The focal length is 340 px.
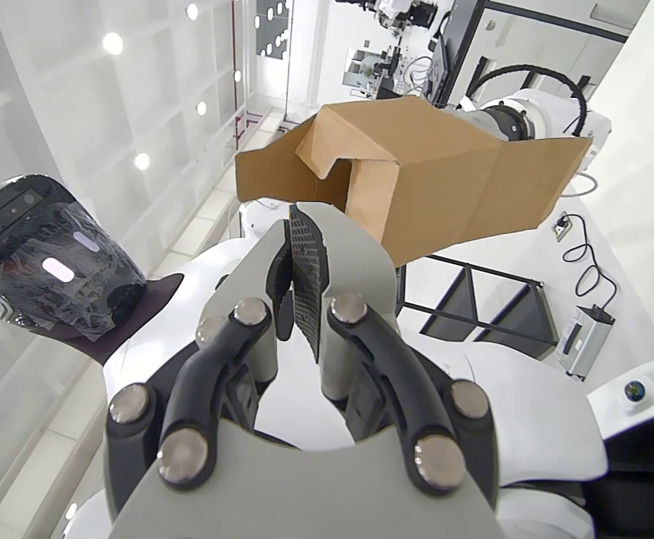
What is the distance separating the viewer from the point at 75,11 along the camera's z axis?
326.3cm

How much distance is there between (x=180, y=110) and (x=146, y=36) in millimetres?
1115

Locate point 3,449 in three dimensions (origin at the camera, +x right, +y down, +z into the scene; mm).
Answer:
(-3930, 2213, 4003)

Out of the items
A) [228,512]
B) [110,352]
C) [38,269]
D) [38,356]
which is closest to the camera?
[228,512]

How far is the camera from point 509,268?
209.2 cm

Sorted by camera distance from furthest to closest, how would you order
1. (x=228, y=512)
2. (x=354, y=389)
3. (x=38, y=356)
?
(x=38, y=356)
(x=354, y=389)
(x=228, y=512)

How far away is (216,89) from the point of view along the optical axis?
18.855 feet

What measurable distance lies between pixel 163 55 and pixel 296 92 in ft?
8.601

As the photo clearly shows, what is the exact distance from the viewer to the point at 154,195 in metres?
5.100

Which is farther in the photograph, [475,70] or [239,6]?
[239,6]

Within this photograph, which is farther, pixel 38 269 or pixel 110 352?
pixel 110 352

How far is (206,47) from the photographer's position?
5.047 meters

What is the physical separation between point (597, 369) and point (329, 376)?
169.9 centimetres

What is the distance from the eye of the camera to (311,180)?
22.9cm

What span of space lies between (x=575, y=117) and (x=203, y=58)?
20.433ft

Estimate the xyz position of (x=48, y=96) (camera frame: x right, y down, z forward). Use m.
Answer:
(-3.115, -1.898, 3.368)

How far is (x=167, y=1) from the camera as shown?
416.6 centimetres

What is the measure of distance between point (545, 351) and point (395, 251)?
1785 millimetres

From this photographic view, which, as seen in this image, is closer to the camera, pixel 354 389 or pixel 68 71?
pixel 354 389

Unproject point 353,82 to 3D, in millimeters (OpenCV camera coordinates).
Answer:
(417, -3234, 5566)

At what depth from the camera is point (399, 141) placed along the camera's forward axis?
0.566 ft

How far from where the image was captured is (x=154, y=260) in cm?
519.6

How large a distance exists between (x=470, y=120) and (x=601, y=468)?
46.8cm
